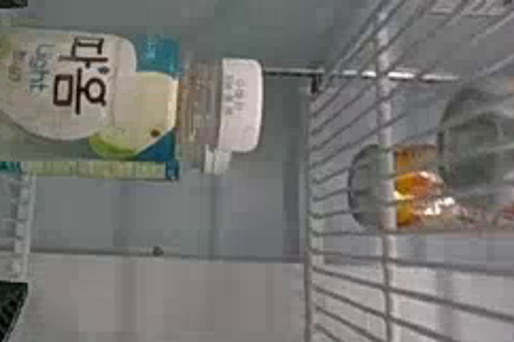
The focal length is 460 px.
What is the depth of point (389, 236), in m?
0.29
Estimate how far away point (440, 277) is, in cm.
45.2
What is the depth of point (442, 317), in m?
0.44
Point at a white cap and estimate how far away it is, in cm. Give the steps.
Location: (243, 75)
Edges: (238, 151), (245, 60)
Apparent size = sqrt((245 - 238)^2 + (151 - 60)^2) = 91 px
Actual size ≈ 3.7 cm
Distance from the camera = focal length * actual size / apparent size = 460 * 3.7 / 91 = 18.7 cm
